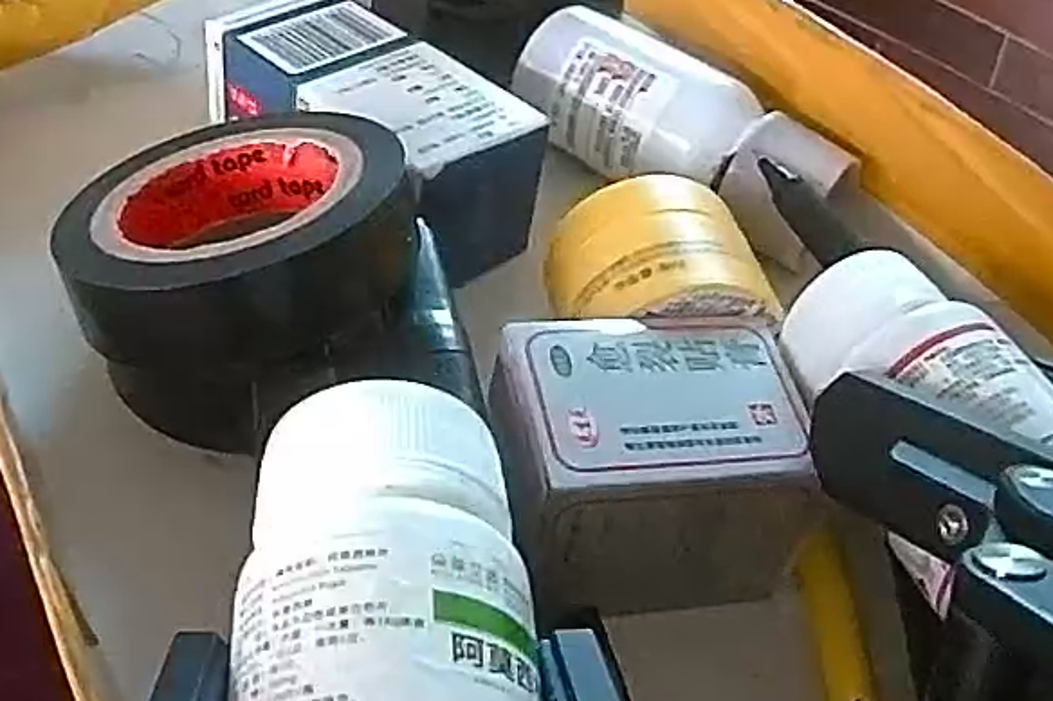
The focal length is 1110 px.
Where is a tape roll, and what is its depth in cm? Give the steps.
Position in the image: (650, 245)
Edge pixels: (547, 247), (752, 251)
Span in pixels = √((752 − 547)² + (251 − 247)²) = 205 px
True span ≈ 3.7 cm
Depth = focal length × true span / span in pixels = 1110 × 3.7 / 205 = 20.0 cm
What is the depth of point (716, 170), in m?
0.22
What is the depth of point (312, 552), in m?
0.11
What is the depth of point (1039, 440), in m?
0.12
